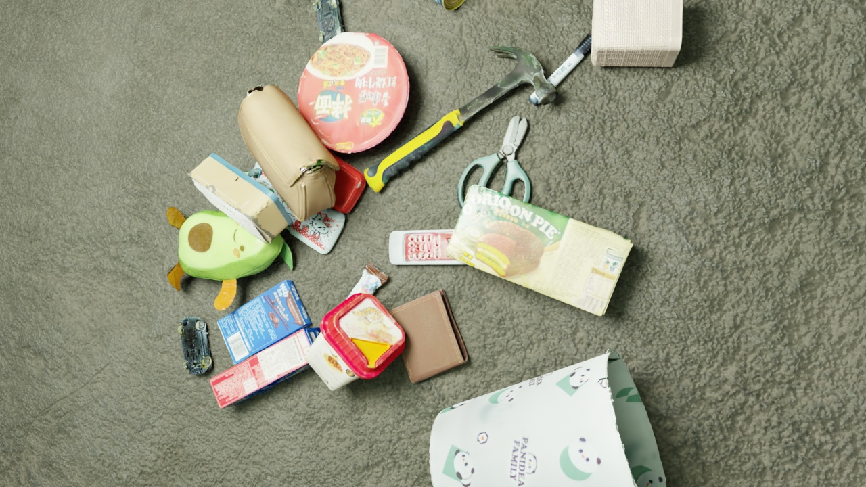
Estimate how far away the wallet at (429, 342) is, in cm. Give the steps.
Opposite edges: (415, 299), (441, 373)
Physical size parallel to the image plane ≈ 12.3 cm
Size in the image = √((441 − 415)² + (373 − 299)²) = 78 px
Focal length ≈ 620 px
Distance = focal length × physical size ÷ size in the image = 620 × 12.3 ÷ 78 = 97.8 cm
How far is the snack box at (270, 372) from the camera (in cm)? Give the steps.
Opposite edges: (213, 391), (319, 333)
Physical size parallel to the image plane ≈ 20.2 cm
Size in the image = √((319 − 213)² + (391 − 333)²) = 121 px
Distance = focal length × physical size ÷ size in the image = 620 × 20.2 ÷ 121 = 103.5 cm
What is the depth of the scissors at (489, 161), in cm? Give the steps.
Opposite edges: (523, 117), (523, 201)
Physical size parallel to the image plane ≈ 12.8 cm
Size in the image = 201 − 117 = 84 px
Distance = focal length × physical size ÷ size in the image = 620 × 12.8 ÷ 84 = 94.5 cm
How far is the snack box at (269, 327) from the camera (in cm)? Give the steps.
Opposite edges: (224, 340), (301, 300)
Physical size parallel to the image plane ≈ 14.9 cm
Size in the image = √((301 − 224)² + (340 − 300)²) = 87 px
Distance = focal length × physical size ÷ size in the image = 620 × 14.9 ÷ 87 = 106.2 cm
